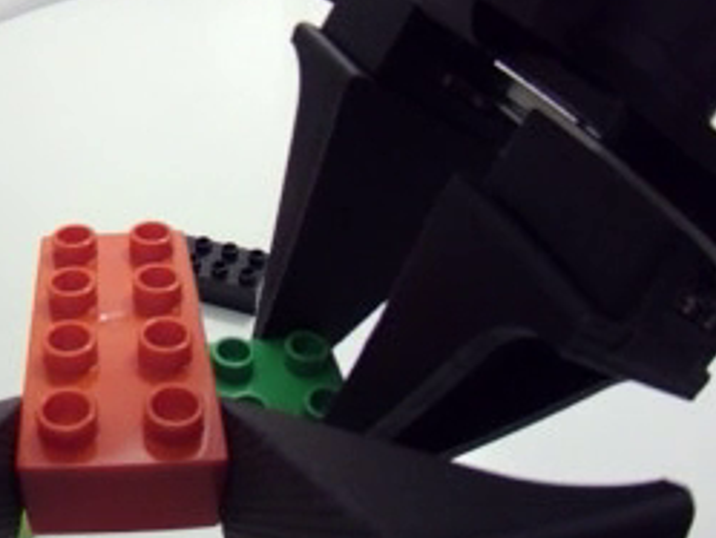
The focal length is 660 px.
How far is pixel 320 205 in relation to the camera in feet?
0.419

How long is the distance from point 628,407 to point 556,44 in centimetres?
30.5

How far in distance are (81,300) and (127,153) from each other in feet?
1.257

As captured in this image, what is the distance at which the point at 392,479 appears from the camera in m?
0.062

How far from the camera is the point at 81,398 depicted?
0.088 meters

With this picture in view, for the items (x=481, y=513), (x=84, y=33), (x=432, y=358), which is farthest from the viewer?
(x=84, y=33)

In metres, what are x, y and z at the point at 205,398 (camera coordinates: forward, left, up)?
(0.099, 0.023, -0.020)

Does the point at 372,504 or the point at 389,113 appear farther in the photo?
the point at 389,113

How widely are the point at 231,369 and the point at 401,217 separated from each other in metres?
0.047

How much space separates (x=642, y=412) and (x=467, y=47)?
28.2 centimetres

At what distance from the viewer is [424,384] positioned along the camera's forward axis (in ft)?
0.302

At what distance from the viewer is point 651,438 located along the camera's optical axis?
0.321m

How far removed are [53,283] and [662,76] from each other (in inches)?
4.14

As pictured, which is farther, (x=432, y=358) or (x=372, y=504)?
(x=432, y=358)

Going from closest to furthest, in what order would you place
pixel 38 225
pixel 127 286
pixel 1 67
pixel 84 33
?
pixel 127 286
pixel 38 225
pixel 1 67
pixel 84 33

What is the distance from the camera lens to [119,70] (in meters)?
0.567

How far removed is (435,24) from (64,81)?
1.738 feet

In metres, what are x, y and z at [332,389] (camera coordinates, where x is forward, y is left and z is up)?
(0.133, 0.005, -0.024)

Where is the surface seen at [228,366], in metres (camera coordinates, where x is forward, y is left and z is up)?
(0.128, 0.025, -0.019)

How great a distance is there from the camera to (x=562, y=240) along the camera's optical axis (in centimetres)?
7.8

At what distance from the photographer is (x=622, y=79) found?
0.079 m

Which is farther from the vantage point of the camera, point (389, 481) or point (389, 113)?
point (389, 113)

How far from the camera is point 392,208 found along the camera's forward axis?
136 mm
